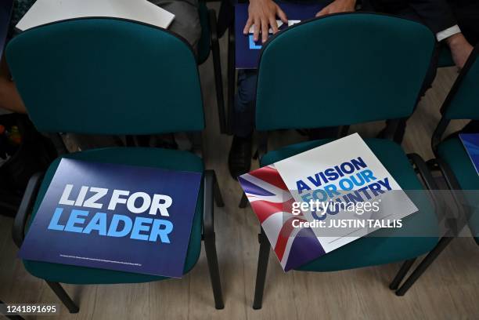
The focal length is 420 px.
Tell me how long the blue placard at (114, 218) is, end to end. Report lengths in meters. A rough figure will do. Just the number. 0.39
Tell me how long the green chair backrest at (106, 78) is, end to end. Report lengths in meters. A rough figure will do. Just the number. 0.46
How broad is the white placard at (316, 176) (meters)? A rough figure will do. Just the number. 0.36
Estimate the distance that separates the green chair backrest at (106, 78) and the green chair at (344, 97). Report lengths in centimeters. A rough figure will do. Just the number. 60
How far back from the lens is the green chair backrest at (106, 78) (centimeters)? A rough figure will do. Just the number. 101
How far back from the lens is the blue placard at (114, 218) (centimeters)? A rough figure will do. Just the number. 101
